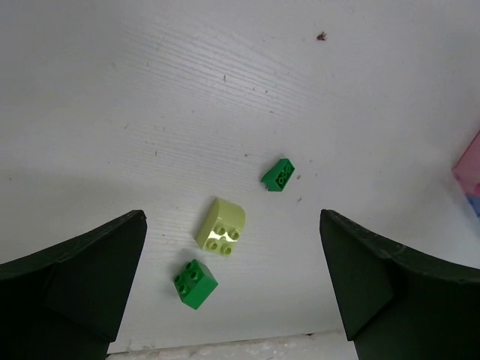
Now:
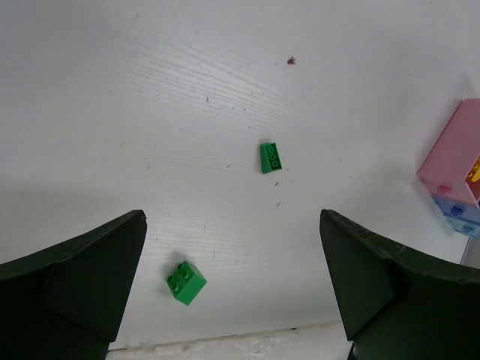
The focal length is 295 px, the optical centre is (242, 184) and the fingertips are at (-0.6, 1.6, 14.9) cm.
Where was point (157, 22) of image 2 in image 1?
out of view
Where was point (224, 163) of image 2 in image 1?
[241, 152]
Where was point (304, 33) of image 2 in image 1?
[338, 4]
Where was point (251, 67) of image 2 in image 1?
[276, 42]
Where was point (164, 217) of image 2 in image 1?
[172, 211]
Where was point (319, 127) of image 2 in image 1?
[349, 115]
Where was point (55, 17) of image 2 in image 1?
out of view
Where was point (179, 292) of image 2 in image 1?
[187, 295]
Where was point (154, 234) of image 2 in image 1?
[161, 229]
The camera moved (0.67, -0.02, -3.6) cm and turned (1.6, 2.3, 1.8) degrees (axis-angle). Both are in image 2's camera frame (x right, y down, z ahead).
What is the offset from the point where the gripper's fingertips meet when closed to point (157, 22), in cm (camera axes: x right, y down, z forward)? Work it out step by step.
Match in image 1: out of view, so can't triangulate
Depth by eye ≈ 25.5 cm
Right of the camera ≈ -7.4 cm
Down from the camera ≈ -14.2 cm
From the fingertips = (right, down, depth) − fingertips = (-7.4, -14.2, 25.5) − (-0.6, 1.6, 14.9) = (-6.8, -15.8, 10.6) cm
Between the fingers? no
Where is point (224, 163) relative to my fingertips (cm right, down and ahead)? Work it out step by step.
Match in image 1: (241, 152)
Lens distortion: small
With the camera's turn undone = (241, 152) rotated by (-1.6, -2.3, -1.8) degrees = (228, 161)
Shift in x = 228 − 224 = 4 px, too small to triangulate
Depth by eye ≈ 31.8 cm
Right of the camera = (x − centre x) × depth ÷ focal length = (224 − 242) × 31.8 ÷ 295 = -1.9 cm
Down from the camera = (y − centre y) × depth ÷ focal length = (163 − 184) × 31.8 ÷ 295 = -2.3 cm
From the fingertips = (right, down, depth) − fingertips = (-1.9, -2.3, 31.8) − (-0.6, 1.6, 14.9) = (-1.3, -3.9, 16.9) cm
Between the fingers? no
